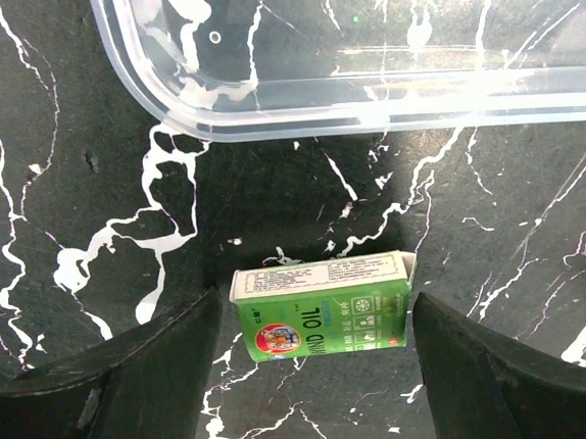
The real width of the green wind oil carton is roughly 32 millimetres.
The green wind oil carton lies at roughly 127 millimetres from the camera.
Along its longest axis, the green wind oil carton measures 55 millimetres.
